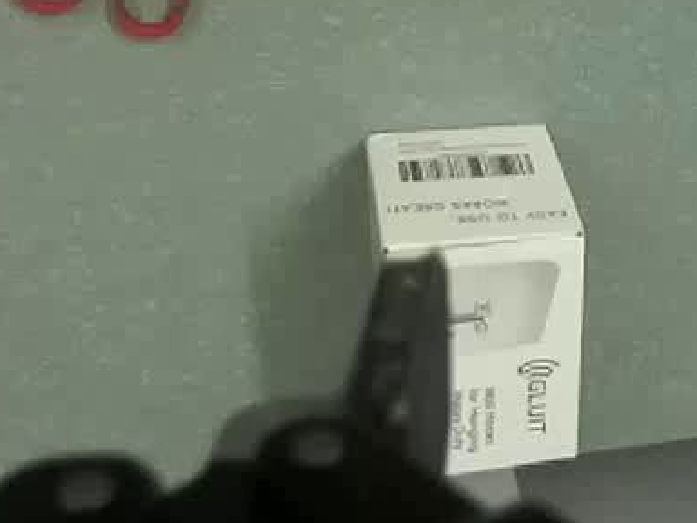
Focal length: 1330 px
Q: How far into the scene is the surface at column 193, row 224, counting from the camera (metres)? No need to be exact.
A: 0.65 metres
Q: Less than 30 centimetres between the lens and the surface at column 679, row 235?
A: nope
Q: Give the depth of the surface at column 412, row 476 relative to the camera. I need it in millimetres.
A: 114 millimetres
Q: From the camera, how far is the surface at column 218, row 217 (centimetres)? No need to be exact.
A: 65 centimetres
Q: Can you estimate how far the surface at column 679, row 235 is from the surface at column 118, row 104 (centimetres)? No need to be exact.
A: 29 centimetres
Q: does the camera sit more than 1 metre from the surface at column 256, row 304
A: nope
